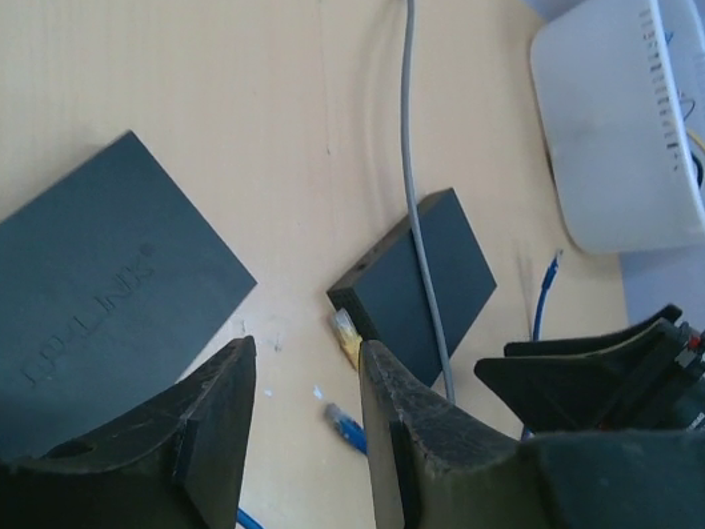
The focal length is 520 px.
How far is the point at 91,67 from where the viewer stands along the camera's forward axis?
0.260m

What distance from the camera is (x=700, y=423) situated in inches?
11.54

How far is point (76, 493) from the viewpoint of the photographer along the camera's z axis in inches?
1.73

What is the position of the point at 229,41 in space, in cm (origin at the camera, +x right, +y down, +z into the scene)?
(-7.7, -13.9, 32.8)

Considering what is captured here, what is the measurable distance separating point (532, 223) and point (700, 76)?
376 millimetres

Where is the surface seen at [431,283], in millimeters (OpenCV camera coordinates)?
(57, 14, 384)

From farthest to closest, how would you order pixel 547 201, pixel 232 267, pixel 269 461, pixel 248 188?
pixel 547 201 > pixel 248 188 > pixel 269 461 > pixel 232 267

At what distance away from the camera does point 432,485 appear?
51 millimetres

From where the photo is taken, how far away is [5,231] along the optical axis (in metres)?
0.194

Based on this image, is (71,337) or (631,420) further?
(631,420)

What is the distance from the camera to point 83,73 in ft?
0.841

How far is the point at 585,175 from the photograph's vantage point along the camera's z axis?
2.046 feet

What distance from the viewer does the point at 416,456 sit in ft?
0.222

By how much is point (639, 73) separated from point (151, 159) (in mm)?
526

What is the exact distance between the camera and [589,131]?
61.3 centimetres

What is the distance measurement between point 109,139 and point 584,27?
560 mm

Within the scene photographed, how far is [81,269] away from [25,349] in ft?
0.128

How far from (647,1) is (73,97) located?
557mm

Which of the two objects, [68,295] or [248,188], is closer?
[68,295]

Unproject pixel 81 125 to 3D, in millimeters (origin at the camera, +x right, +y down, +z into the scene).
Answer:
(-132, -68, 250)

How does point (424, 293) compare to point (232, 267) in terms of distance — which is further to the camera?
point (424, 293)

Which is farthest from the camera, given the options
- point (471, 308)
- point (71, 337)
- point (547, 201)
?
point (547, 201)

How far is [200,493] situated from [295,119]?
306 mm
